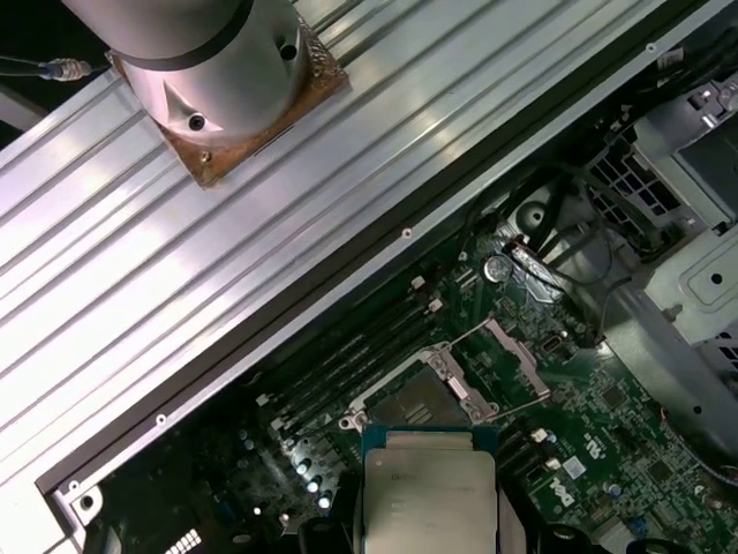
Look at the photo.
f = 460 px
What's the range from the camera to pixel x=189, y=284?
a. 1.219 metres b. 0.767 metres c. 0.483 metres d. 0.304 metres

d

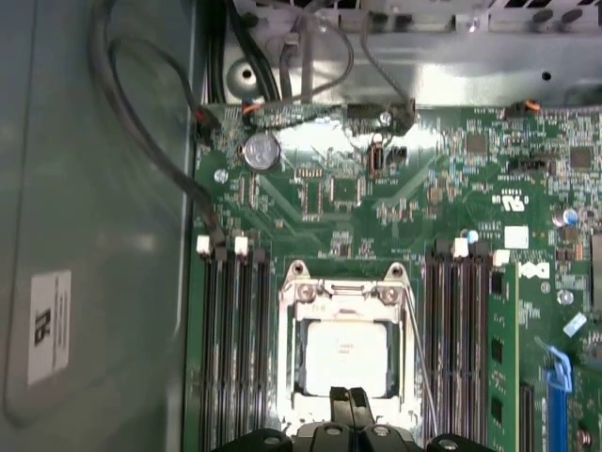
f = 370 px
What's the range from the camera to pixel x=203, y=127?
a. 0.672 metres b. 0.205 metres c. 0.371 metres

b

